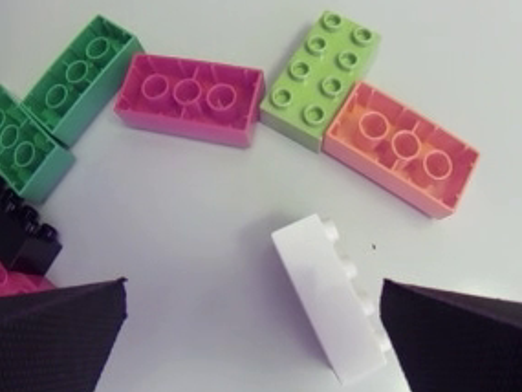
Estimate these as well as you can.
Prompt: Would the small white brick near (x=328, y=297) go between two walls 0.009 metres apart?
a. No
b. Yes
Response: a. No

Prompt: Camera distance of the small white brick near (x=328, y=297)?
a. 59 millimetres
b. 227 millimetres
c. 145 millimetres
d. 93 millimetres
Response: c. 145 millimetres

